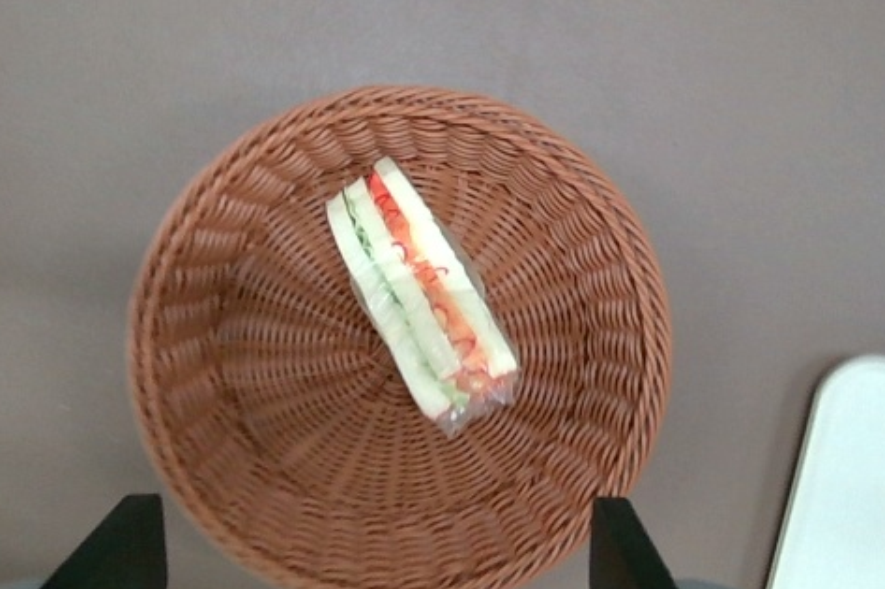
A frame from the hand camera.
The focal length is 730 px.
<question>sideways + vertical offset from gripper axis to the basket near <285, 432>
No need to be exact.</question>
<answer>left: 8 centimeters and down: 9 centimeters</answer>
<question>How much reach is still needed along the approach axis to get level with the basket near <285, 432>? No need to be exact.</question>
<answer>26 centimeters</answer>
